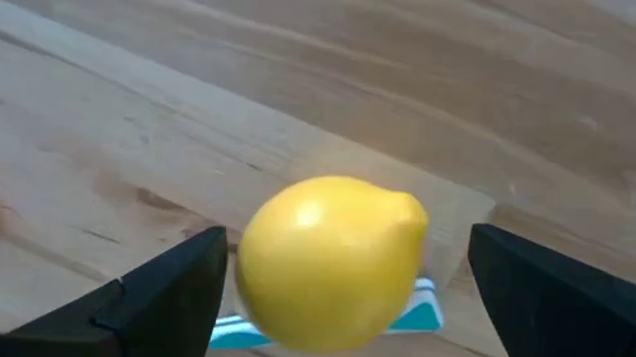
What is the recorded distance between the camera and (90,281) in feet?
0.552

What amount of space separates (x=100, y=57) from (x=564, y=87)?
0.437ft

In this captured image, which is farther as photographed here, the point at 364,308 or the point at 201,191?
the point at 201,191

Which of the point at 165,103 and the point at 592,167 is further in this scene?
the point at 165,103

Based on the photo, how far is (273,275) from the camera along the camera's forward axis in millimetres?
97

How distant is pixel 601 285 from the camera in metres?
0.071

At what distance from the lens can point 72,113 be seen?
139mm

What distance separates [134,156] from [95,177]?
2.0 centimetres

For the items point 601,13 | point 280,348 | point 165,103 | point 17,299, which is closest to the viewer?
point 601,13

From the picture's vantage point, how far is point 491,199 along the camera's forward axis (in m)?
0.117

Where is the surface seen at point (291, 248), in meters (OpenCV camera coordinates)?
(-0.006, 0.016, 0.096)

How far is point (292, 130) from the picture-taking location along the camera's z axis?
123 mm

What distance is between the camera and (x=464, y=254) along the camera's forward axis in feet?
0.413

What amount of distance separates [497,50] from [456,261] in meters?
0.062

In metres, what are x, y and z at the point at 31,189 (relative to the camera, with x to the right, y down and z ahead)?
(-0.109, 0.004, 0.156)

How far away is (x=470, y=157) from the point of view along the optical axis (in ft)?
0.375

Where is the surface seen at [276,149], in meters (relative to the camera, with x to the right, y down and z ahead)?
(-0.012, -0.009, 0.127)

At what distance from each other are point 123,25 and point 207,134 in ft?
0.133

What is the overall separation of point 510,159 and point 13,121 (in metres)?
0.165

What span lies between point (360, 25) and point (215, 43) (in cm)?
4.2

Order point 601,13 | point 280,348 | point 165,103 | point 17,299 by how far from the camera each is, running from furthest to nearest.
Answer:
point 17,299 > point 280,348 > point 165,103 > point 601,13

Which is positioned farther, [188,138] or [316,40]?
[188,138]

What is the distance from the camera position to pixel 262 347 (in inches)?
6.27
